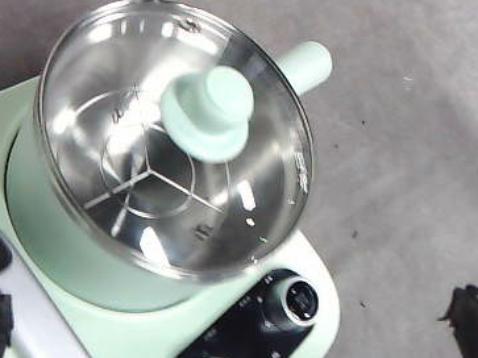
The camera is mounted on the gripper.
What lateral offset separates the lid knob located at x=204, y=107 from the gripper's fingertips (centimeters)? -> left: 1.5 cm
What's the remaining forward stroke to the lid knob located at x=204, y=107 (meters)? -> 0.167 m
